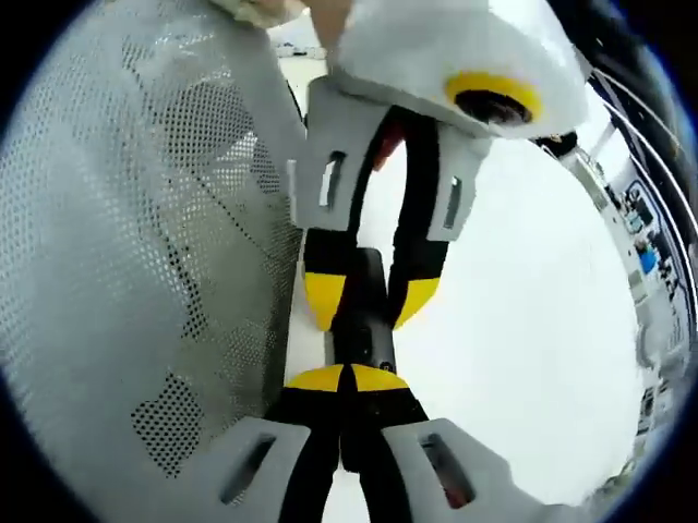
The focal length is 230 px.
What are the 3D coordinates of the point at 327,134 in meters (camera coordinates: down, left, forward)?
(-0.051, 0.008, 0.081)

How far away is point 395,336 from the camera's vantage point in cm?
15.4

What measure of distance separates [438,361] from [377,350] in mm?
54

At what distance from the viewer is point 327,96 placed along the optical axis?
72mm

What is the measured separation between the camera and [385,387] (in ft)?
0.27

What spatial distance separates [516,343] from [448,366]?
0.09m

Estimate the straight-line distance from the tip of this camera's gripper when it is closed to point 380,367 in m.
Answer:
0.01

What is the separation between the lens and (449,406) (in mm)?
132

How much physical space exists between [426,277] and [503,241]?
176 millimetres

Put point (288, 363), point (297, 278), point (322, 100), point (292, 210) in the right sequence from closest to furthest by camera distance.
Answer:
point (322, 100), point (292, 210), point (288, 363), point (297, 278)

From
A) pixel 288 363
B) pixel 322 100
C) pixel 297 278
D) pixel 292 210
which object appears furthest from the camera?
pixel 297 278

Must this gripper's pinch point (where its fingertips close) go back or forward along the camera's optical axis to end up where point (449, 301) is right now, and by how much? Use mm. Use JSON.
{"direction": "forward", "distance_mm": 48}

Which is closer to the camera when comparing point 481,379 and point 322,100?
point 322,100

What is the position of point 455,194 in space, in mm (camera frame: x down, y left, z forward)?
(-35, -57, 107)

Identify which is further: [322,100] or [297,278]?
[297,278]

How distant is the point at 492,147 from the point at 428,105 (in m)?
0.45

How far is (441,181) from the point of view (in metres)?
0.10

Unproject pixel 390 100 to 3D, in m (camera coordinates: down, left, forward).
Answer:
(-0.061, -0.017, 0.070)

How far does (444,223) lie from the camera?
0.12 meters

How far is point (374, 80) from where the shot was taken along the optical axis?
0.185 feet

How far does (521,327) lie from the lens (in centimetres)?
17.4

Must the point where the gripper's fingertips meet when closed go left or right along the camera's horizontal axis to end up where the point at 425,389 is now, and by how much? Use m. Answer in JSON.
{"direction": "right", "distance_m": 0.044}

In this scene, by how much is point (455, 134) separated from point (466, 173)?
0.84 inches

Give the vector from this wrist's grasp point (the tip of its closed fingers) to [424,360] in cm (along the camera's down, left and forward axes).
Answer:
(1.6, -4.5, 2.1)

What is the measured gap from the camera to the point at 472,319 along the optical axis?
0.558 feet

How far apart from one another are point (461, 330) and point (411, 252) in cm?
9.6

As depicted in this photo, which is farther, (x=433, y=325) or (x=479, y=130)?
(x=433, y=325)
